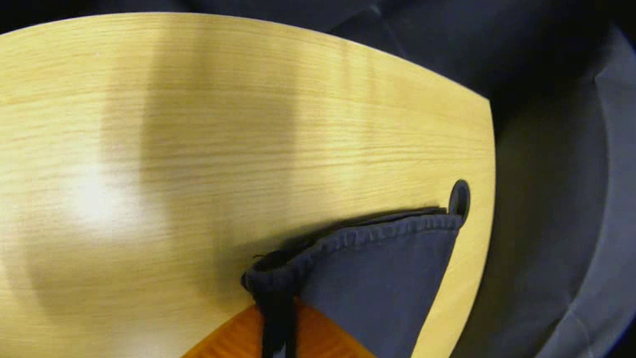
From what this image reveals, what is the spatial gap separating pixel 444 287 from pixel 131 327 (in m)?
0.296

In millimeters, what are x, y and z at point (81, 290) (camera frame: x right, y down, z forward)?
(-105, 56, 75)

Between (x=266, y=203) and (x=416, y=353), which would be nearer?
(x=266, y=203)

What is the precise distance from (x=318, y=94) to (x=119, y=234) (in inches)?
5.13

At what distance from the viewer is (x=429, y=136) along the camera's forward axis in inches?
8.30

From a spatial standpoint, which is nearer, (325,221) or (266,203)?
(266,203)

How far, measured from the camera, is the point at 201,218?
0.112 meters

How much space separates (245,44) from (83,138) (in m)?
0.094

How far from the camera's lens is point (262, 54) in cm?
12.5

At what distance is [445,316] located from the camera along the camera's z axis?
279 millimetres

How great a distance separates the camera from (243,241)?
4.89 inches

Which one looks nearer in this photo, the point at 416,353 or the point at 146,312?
the point at 146,312

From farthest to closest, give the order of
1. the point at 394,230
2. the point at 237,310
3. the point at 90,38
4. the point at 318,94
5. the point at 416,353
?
the point at 416,353 > the point at 394,230 > the point at 318,94 > the point at 237,310 > the point at 90,38

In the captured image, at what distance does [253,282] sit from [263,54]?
0.132m

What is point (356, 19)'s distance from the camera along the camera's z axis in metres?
0.411

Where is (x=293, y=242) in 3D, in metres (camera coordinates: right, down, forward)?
(-0.013, 0.039, 0.141)

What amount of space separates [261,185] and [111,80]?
0.092 m

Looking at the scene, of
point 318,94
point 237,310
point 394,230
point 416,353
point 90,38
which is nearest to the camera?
point 90,38

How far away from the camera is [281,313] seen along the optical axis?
11.9 cm

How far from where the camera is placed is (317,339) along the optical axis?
96 mm

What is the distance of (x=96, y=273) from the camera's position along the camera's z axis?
81 mm

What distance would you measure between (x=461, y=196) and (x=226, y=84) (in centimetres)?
24.5

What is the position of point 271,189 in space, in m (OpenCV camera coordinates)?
(-0.023, 0.006, 0.131)
